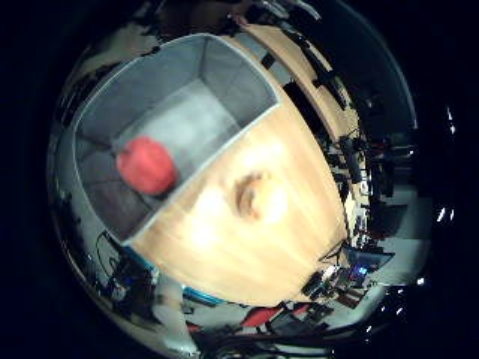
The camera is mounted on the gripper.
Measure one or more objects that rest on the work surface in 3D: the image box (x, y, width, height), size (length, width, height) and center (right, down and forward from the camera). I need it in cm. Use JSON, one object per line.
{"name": "beige round object", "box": [238, 175, 49, 48], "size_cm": [10.8, 9.7, 11.1], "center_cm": [5.4, 4.0, 27.3]}

